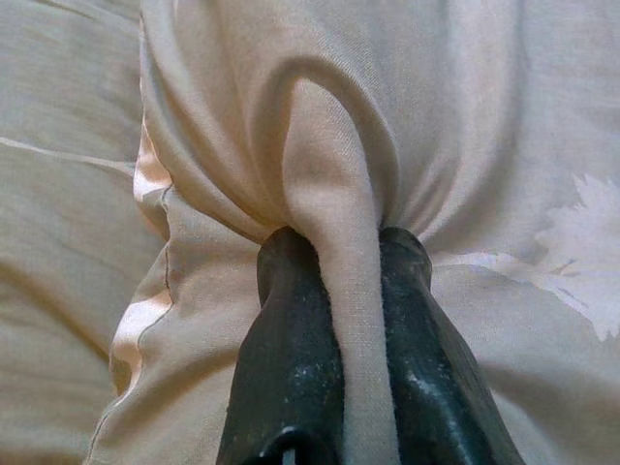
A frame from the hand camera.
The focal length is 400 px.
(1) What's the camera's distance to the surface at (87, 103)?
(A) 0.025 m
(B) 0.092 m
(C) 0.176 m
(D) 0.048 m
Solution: (C)
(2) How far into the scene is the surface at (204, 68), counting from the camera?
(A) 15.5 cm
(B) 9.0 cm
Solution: (B)
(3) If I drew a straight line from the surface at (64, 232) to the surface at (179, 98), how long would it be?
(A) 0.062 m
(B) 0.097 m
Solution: (B)
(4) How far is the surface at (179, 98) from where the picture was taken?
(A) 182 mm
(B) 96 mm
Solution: (B)
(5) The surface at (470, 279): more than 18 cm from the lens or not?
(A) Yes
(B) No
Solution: (B)
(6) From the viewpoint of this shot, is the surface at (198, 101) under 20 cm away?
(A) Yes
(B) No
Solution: (A)
